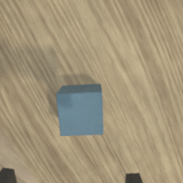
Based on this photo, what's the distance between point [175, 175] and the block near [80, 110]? Around 18.3 centimeters, point to point.
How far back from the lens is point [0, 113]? 26.4 centimeters.
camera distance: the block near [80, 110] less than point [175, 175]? Yes.
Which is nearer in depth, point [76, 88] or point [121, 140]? The closer one is point [76, 88].
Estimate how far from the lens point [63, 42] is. Roughly 24.4 centimeters.
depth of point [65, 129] That's 21.8 centimeters.
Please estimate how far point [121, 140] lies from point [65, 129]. My estimate is 8.7 centimeters.
